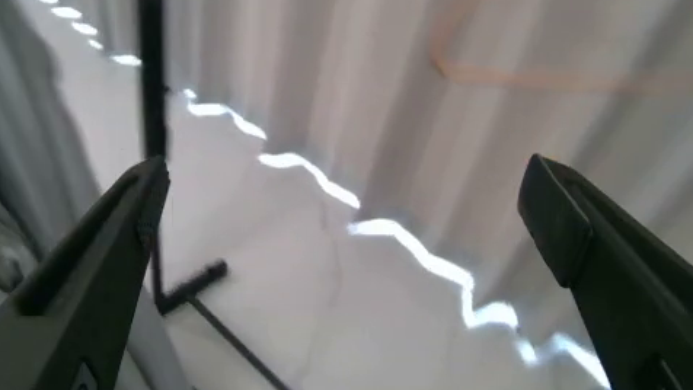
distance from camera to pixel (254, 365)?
Its depth is about 1038 mm.
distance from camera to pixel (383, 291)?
Its depth is about 1287 mm.
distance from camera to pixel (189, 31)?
Its depth is about 1616 mm.
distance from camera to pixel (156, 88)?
Its depth is about 749 mm.
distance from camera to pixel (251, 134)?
Its depth is about 1670 mm.
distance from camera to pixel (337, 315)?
Its depth is about 1200 mm.
